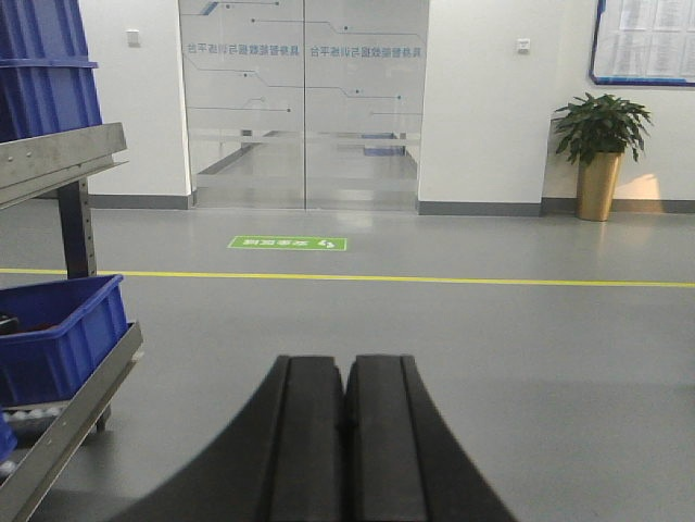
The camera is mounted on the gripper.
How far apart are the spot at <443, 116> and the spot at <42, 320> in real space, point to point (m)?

Somewhere around 3.33m.

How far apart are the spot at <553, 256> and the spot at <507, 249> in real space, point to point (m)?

Somewhere around 0.26m.

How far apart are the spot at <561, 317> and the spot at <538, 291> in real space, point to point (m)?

Somewhere around 0.29m.

